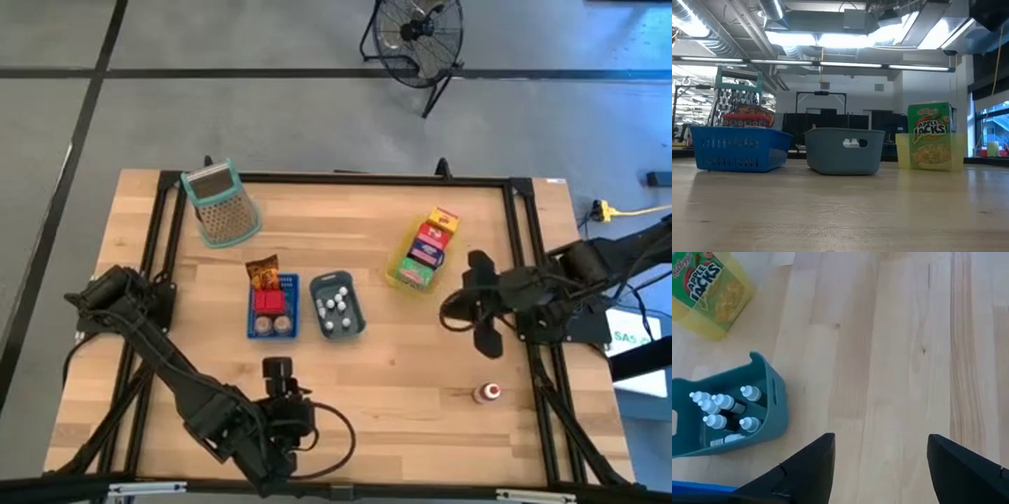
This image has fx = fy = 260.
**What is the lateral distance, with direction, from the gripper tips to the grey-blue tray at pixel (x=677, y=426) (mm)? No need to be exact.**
It's 241 mm left.

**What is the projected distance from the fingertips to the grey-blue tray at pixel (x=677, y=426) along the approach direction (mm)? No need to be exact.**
202 mm.

